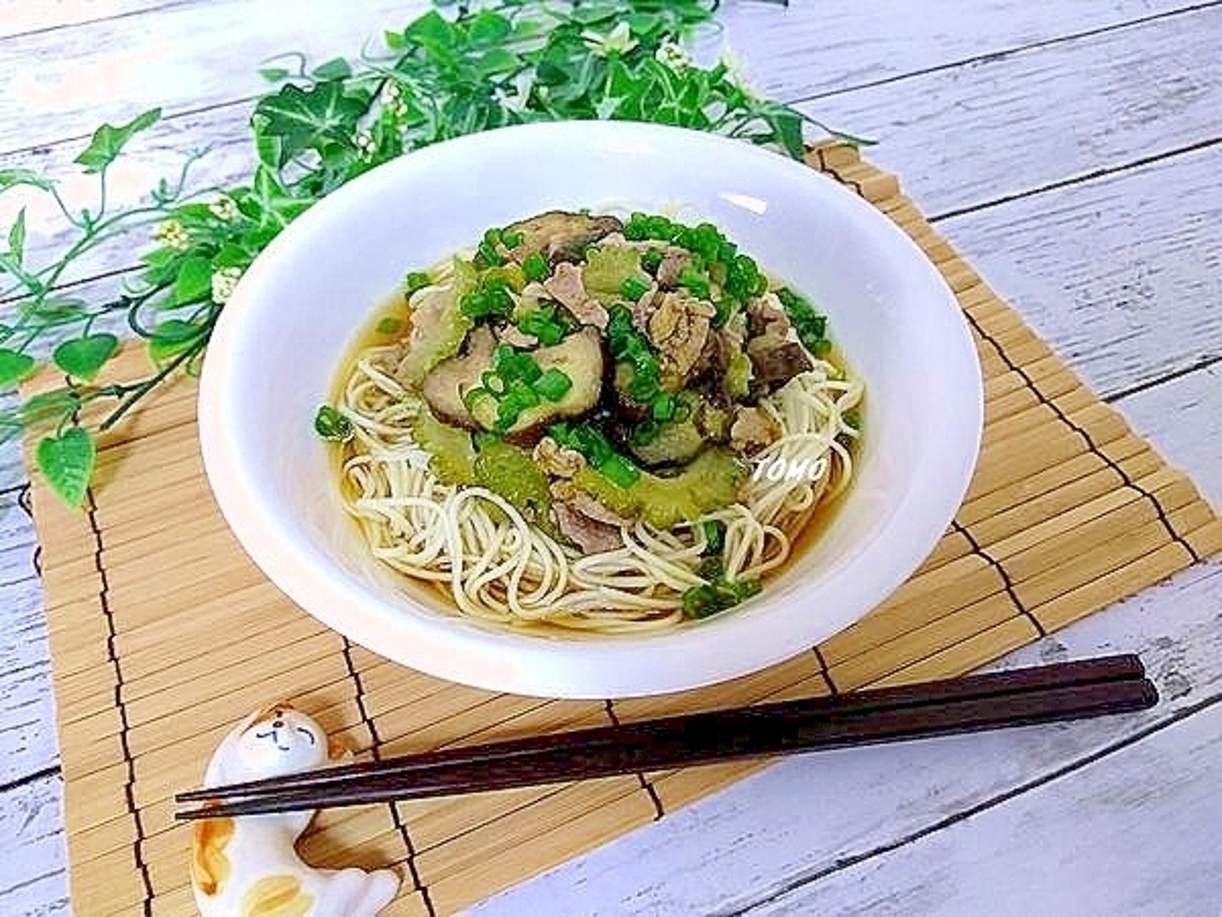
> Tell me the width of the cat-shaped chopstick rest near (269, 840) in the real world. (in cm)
4.7
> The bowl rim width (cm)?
17.5
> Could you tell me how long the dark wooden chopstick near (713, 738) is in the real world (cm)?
23.3
